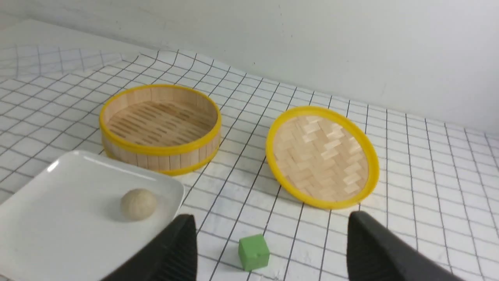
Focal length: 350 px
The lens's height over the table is forty-five centimetres.
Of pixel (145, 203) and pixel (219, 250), pixel (219, 250) is lower.
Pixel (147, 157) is four centimetres above the table.
